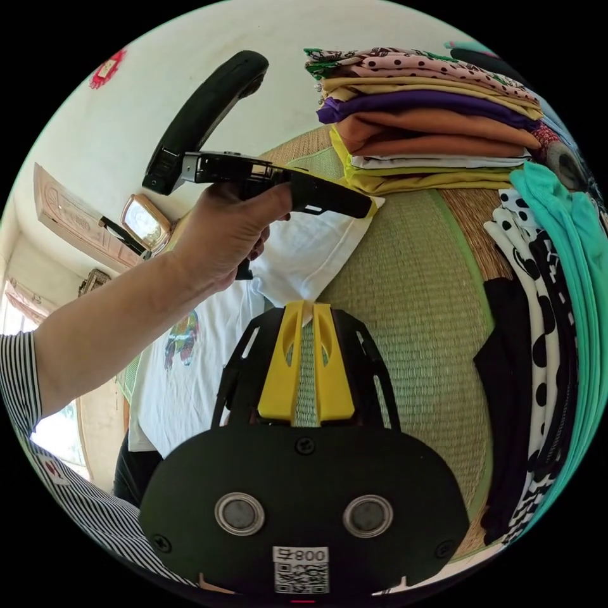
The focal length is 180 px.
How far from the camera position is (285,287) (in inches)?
8.09

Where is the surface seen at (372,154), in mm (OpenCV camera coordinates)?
(74, -169, 144)

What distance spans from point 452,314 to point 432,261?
56 mm

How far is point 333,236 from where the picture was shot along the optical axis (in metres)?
0.21

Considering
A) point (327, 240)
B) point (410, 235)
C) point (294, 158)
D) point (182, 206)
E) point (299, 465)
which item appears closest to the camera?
point (299, 465)

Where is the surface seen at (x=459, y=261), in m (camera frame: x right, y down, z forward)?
(0.151, -0.045, 0.130)

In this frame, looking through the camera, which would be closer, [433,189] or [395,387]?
[395,387]

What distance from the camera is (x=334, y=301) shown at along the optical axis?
18.2 cm

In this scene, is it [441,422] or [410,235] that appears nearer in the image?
[441,422]

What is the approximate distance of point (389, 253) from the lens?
0.17m

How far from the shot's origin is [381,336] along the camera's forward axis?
0.480 feet

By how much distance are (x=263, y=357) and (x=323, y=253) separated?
0.533ft

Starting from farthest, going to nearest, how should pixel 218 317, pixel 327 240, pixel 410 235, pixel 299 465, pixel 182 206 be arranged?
pixel 182 206 → pixel 218 317 → pixel 327 240 → pixel 410 235 → pixel 299 465

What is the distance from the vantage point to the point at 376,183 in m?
0.19

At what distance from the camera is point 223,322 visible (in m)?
0.25

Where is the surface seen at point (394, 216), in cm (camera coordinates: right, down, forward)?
(10.8, -11.0, 18.2)

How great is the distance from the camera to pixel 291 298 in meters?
0.20

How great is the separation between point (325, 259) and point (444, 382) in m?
0.17

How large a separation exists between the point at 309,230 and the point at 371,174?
116mm

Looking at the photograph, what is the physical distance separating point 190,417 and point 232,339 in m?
0.16

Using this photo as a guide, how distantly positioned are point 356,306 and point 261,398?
0.13 m

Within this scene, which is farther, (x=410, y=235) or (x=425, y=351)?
(x=410, y=235)

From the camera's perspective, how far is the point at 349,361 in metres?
0.08
